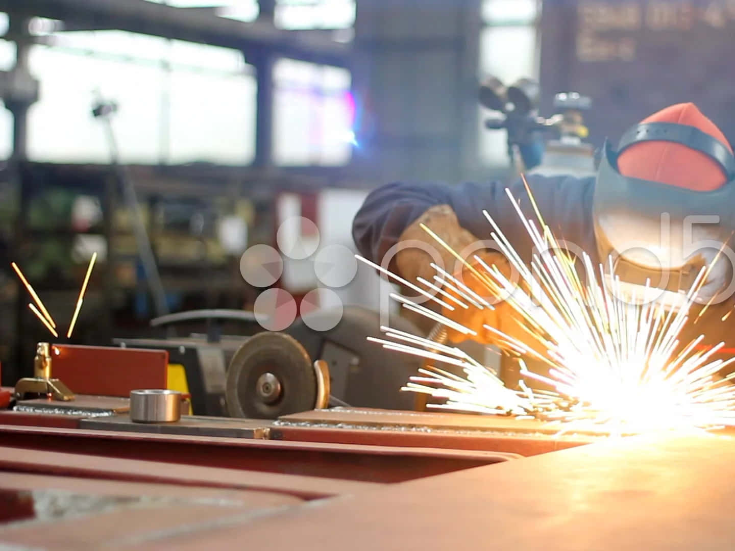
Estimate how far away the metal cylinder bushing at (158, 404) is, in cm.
395.4
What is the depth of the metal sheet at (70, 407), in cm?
411.4
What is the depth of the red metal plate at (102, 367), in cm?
421.3
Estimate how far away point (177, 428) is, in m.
3.92
